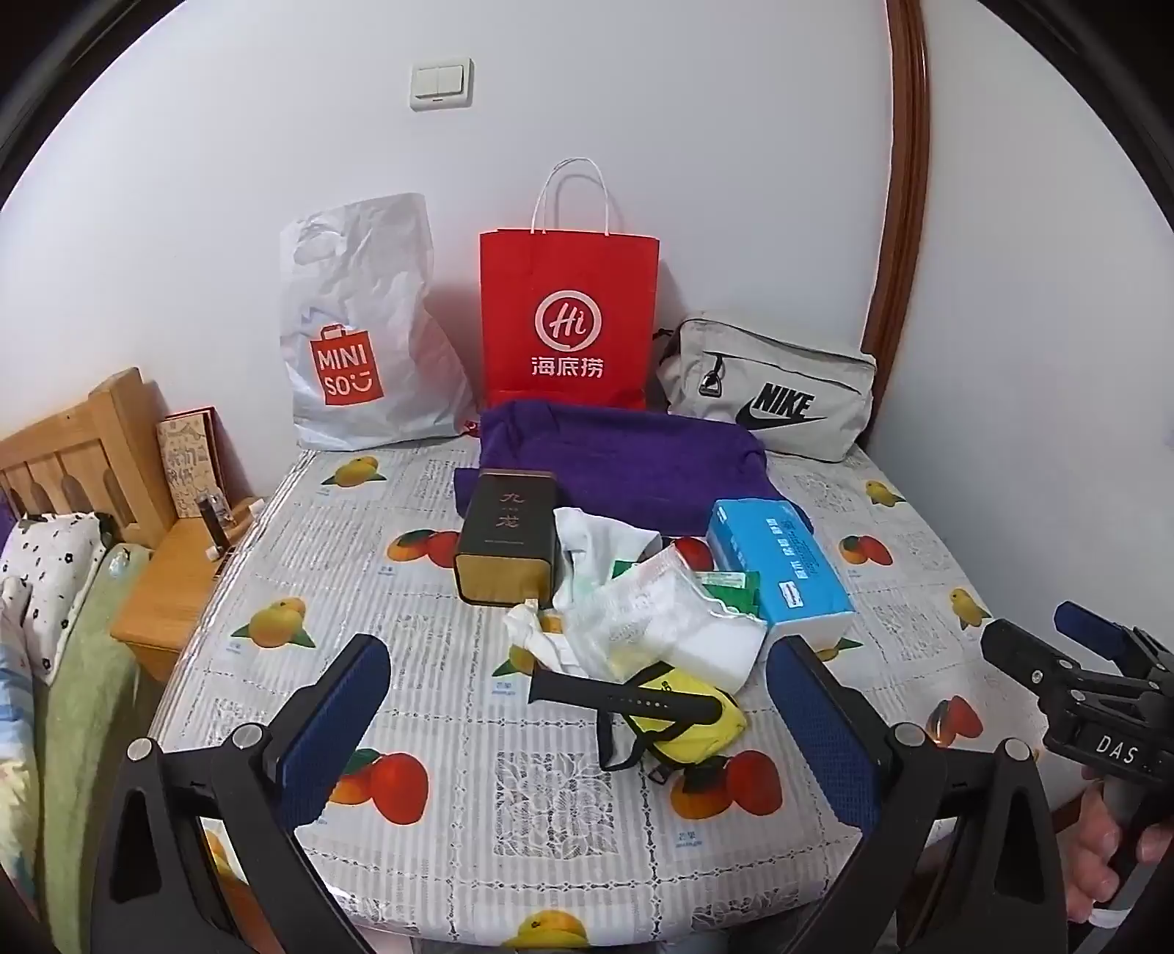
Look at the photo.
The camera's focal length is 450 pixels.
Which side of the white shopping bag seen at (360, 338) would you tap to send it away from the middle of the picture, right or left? right
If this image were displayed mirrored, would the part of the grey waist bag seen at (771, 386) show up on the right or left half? left
